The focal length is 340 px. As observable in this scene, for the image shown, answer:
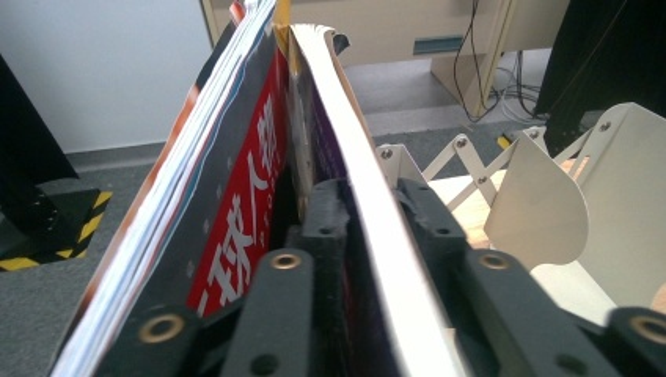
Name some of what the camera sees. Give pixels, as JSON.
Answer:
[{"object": "upright books", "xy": [259, 157]}]

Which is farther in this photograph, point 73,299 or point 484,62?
point 484,62

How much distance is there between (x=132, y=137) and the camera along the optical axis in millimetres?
1513

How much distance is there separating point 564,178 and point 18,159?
1.613 meters

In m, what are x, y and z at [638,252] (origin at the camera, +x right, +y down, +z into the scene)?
(0.272, 0.057, 0.303)

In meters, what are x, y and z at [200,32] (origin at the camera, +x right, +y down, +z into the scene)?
(-0.494, -0.578, 1.252)

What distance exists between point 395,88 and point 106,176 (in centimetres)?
153.3

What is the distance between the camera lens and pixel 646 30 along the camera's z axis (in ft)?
3.746

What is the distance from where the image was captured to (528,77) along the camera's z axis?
1.822 meters

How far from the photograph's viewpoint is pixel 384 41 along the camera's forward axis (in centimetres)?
140.7

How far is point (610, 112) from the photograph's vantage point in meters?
0.294

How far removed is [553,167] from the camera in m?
0.263

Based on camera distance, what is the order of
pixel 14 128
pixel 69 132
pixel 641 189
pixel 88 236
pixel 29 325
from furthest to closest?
pixel 69 132 → pixel 88 236 → pixel 14 128 → pixel 29 325 → pixel 641 189

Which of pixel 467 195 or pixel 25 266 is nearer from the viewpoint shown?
pixel 467 195

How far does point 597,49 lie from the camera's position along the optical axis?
3.896ft

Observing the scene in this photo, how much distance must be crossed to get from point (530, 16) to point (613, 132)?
1.442m

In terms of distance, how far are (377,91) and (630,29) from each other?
1.098 metres

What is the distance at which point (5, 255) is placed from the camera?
3.879 feet
